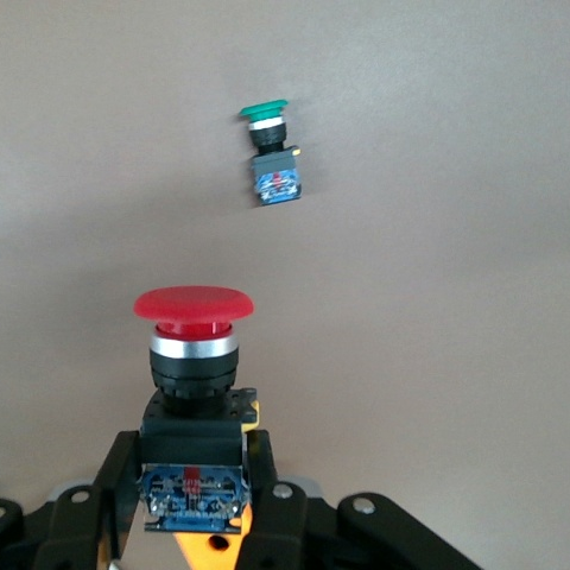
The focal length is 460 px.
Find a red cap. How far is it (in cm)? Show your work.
Pixel: (194, 305)
Endpoints: (135, 313), (249, 313)
Apparent size = 249 − 135 = 114 px
Real size ≈ 3.7 cm
Distance = focal length × real size ÷ apparent size = 460 × 3.7 ÷ 114 = 14.9 cm
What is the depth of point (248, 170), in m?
0.392
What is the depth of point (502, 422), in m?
0.443
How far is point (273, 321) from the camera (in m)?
0.430
